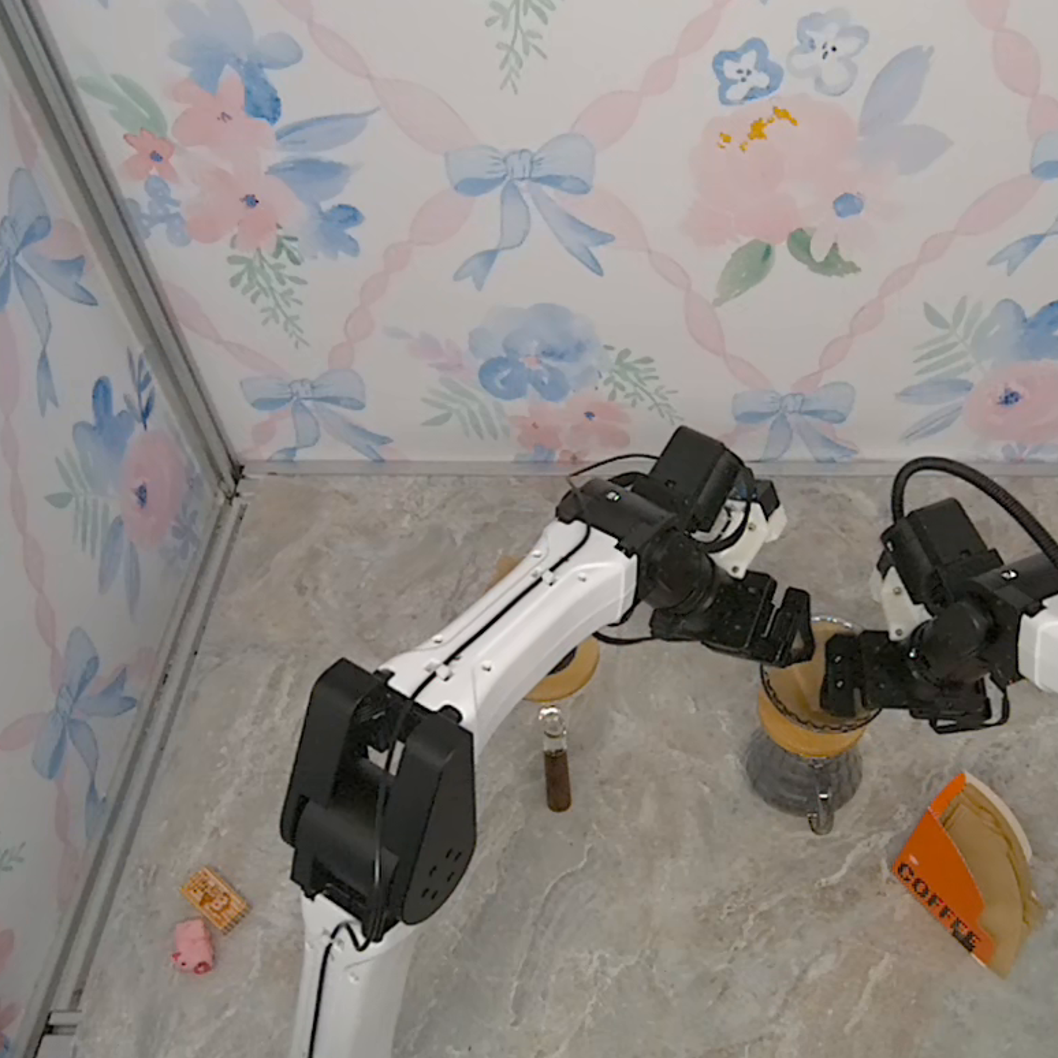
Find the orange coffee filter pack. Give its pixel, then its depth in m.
(971, 867), 0.865 m
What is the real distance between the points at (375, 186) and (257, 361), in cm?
27.0
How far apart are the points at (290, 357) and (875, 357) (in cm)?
66.4
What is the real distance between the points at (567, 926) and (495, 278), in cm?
65.7
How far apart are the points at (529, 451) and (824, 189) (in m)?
0.47
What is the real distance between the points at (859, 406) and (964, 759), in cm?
44.8
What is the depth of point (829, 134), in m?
0.97
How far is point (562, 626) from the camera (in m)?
0.61
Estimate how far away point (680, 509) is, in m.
0.73
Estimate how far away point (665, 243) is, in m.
1.06
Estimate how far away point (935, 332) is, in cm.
114.6
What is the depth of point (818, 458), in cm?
128.5
